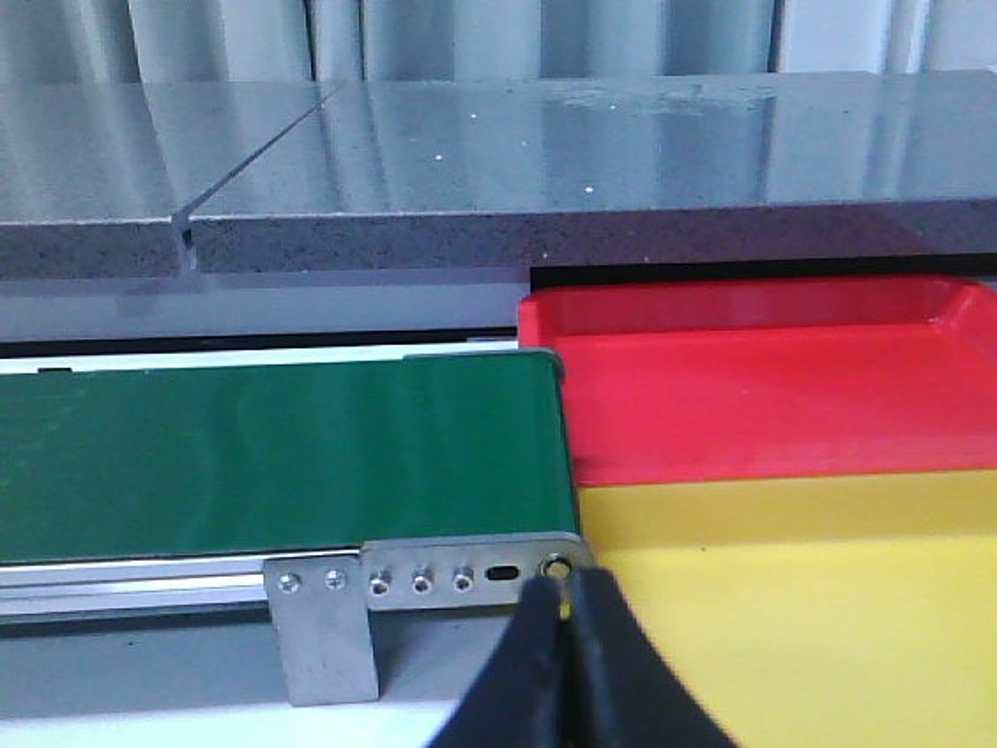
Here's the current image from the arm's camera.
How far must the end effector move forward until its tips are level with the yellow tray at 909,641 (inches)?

Around 7.8 in forward.

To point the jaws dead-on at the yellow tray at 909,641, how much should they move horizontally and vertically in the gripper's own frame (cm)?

The alignment correction needed for the yellow tray at 909,641 in the gripper's frame is 13.5 cm right and 14.0 cm down.

